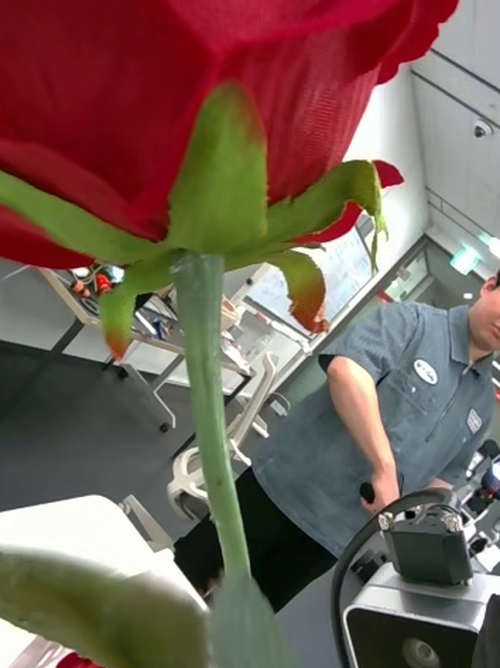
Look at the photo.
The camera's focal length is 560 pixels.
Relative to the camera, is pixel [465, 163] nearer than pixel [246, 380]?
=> no
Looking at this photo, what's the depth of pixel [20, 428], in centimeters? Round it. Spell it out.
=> two hundred thirty centimetres
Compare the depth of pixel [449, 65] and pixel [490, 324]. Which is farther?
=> pixel [449, 65]
